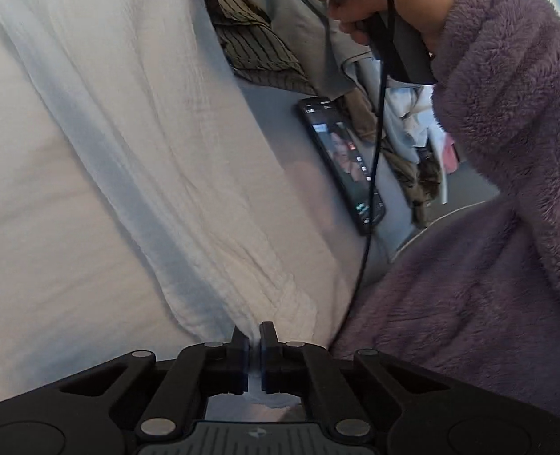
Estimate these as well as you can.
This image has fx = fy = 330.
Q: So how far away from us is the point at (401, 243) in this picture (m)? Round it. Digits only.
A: 0.43
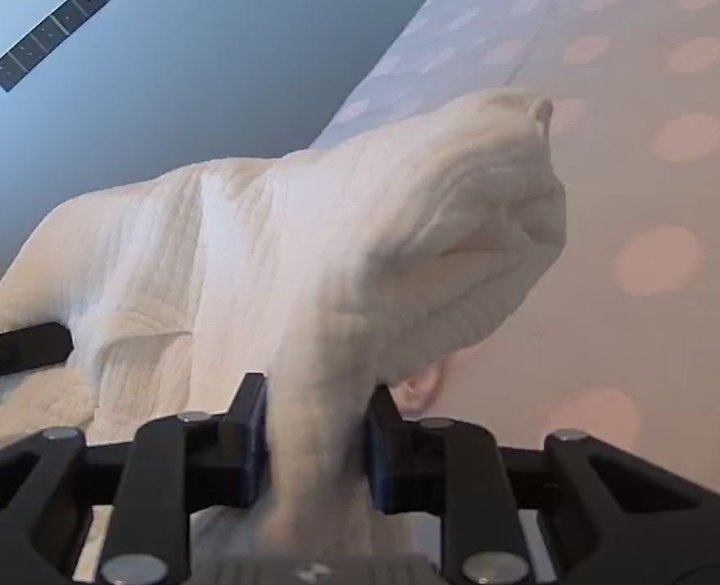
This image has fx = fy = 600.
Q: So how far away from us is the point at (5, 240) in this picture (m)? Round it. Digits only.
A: 1.53
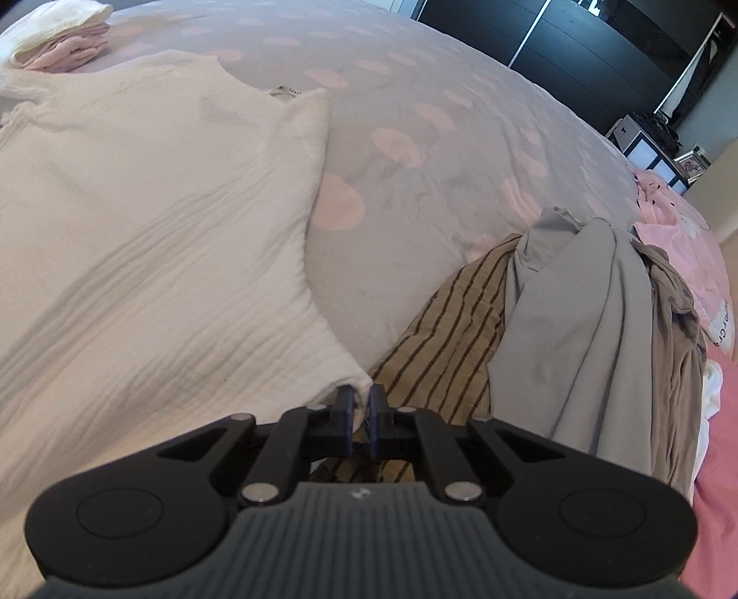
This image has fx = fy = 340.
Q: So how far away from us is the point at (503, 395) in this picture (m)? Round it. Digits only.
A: 0.21
